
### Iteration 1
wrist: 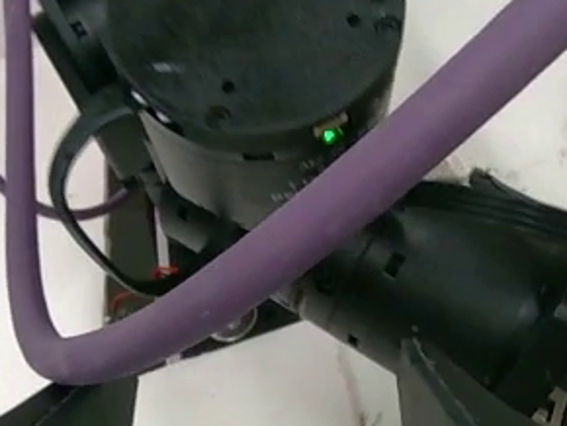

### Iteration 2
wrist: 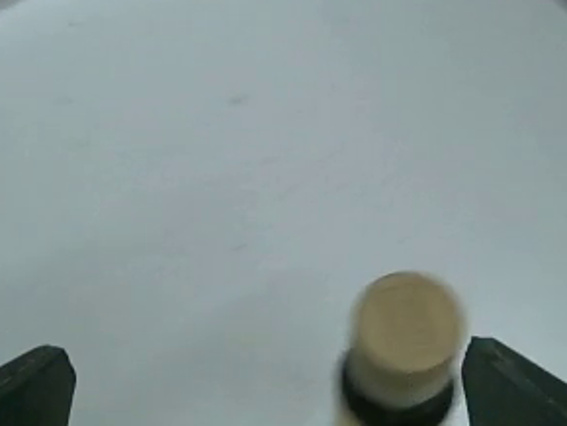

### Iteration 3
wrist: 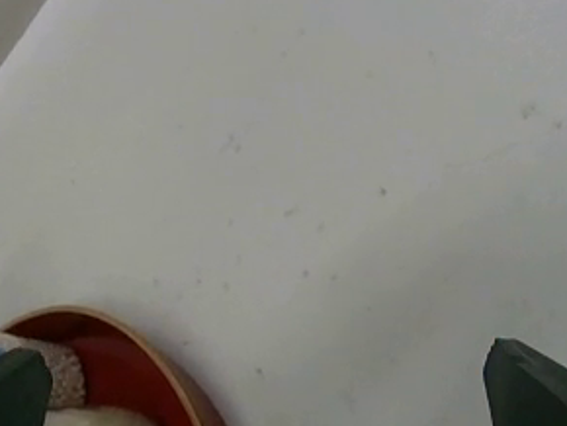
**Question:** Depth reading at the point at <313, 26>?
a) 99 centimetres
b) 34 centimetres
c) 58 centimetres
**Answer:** b

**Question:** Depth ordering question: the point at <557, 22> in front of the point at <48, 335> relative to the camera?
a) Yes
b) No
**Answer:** a

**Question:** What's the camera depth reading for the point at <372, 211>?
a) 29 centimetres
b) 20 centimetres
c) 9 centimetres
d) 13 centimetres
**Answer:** a

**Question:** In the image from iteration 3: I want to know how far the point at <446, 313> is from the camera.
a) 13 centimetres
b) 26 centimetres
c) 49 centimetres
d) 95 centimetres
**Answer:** b

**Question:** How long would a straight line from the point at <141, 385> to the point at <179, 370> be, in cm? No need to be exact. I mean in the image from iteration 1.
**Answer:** 2 centimetres

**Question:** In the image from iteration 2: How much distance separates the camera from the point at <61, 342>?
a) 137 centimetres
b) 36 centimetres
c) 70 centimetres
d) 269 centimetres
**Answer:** b

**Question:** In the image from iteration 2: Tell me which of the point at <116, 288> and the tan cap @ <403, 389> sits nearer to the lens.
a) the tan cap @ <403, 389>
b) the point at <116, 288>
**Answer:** a

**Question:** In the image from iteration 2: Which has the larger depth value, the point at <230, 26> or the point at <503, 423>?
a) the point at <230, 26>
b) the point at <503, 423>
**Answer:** a

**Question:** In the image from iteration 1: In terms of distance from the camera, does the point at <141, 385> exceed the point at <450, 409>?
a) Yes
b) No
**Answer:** a

